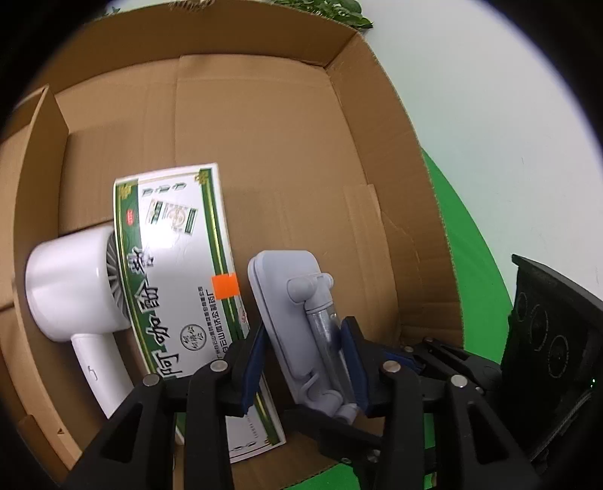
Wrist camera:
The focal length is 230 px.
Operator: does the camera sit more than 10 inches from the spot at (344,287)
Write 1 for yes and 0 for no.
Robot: 0
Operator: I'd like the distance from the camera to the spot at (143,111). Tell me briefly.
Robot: I'd say 4.9 inches.
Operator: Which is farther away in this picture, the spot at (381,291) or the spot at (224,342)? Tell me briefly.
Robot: The spot at (381,291) is the farther one.
